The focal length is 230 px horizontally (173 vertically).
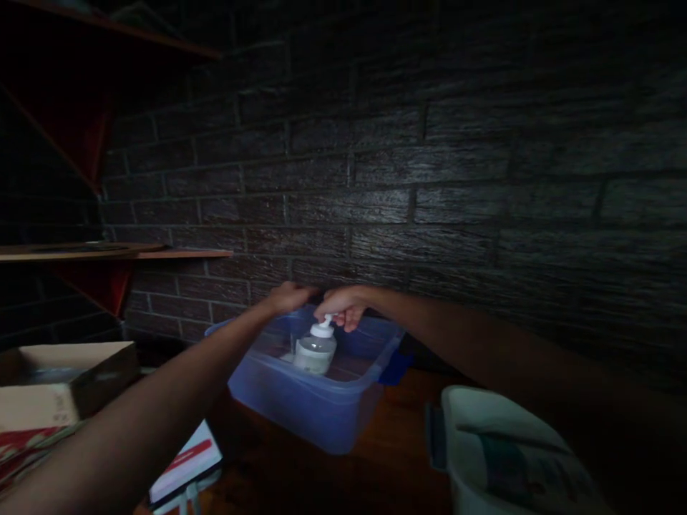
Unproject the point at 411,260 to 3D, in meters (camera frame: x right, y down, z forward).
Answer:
(0.156, 0.009, 0.518)

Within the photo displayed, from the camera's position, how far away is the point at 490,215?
1.485 ft

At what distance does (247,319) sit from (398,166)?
1.581ft

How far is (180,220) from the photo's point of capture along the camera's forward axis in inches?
28.33

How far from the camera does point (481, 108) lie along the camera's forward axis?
1.372ft

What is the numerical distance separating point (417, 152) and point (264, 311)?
19.43 inches

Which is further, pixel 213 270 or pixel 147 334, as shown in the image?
pixel 147 334

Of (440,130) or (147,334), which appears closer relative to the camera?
(440,130)

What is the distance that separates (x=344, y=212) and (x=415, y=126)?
0.869 feet

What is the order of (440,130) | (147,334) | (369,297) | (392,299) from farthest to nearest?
(147,334) → (440,130) → (369,297) → (392,299)

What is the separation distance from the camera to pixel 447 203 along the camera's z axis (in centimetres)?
47.1

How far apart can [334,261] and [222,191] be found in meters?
0.42

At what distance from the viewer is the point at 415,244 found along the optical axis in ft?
1.67

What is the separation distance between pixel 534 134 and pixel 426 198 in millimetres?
215

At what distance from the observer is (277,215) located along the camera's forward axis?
1.980 ft

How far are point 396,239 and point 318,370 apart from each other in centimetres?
38.1

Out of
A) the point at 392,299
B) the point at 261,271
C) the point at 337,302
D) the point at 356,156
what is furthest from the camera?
the point at 261,271

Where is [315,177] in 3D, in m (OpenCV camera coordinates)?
(-0.068, -0.256, 0.552)

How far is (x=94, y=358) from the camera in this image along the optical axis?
2.015 ft

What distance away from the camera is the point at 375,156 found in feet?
1.64

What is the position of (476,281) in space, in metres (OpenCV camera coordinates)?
(0.284, 0.070, 0.484)

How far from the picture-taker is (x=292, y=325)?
23.36 inches

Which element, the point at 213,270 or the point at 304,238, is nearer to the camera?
the point at 304,238
